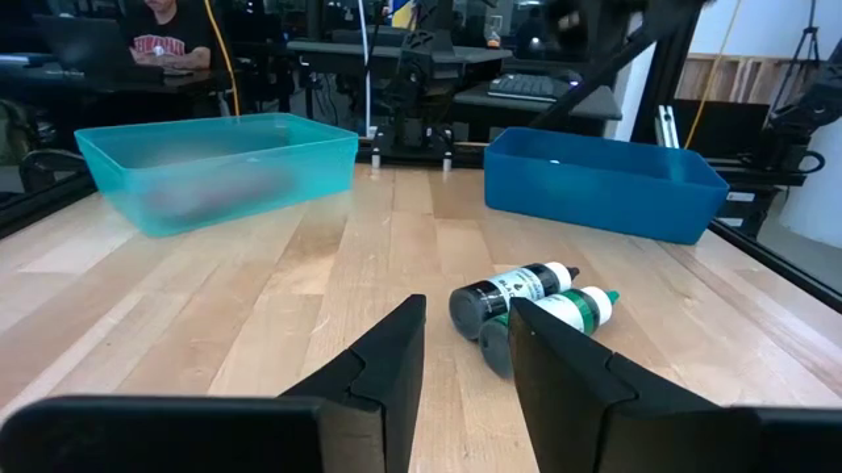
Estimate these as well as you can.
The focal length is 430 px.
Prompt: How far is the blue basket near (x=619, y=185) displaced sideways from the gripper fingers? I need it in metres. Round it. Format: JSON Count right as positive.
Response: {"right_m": 0.19}

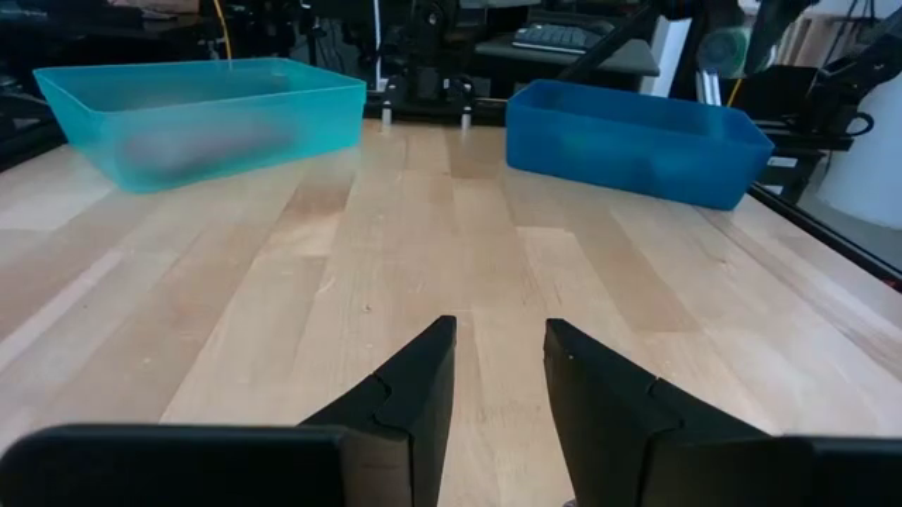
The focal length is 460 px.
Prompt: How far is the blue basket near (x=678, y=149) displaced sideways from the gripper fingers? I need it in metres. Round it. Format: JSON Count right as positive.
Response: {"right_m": 0.20}

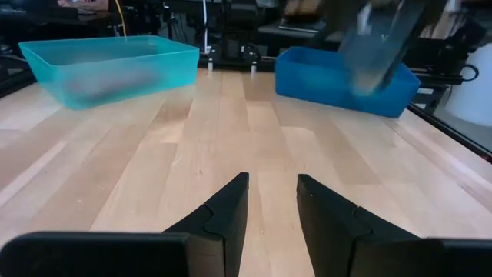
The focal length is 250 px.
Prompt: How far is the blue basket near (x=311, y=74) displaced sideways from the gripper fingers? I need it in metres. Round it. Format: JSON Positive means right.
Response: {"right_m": 0.10}

